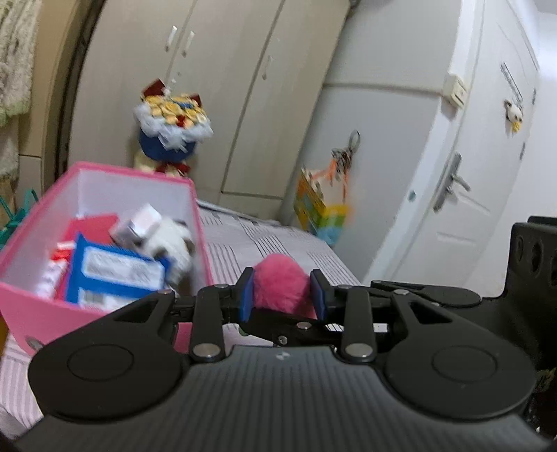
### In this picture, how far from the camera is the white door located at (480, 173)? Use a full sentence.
From the lens, the white door located at (480, 173) is about 86.6 cm away.

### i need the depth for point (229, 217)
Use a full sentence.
By my estimate, point (229, 217) is 61.8 cm from the camera.

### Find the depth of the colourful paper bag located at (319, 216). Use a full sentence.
The distance between the lens and the colourful paper bag located at (319, 216) is 93.1 cm.

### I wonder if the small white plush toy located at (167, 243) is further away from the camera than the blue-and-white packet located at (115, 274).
Yes

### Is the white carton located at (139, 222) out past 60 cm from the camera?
No

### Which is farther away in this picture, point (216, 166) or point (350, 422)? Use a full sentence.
In this photo, of point (216, 166) and point (350, 422), the more distant one is point (216, 166).

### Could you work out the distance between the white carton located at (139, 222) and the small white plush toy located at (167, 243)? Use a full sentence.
The white carton located at (139, 222) and the small white plush toy located at (167, 243) sit about 4.3 cm from each other.

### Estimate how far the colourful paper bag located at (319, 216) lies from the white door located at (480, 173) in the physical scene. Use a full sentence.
The white door located at (480, 173) and the colourful paper bag located at (319, 216) are 74.6 cm apart.

